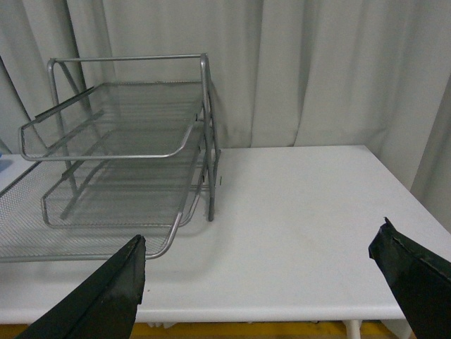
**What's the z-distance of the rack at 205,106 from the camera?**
Roughly 493 millimetres

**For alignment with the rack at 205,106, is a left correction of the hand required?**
Yes

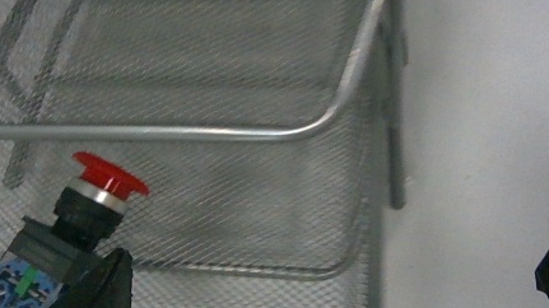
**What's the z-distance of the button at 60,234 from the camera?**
Roughly 239 millimetres

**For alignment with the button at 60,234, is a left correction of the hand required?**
Yes

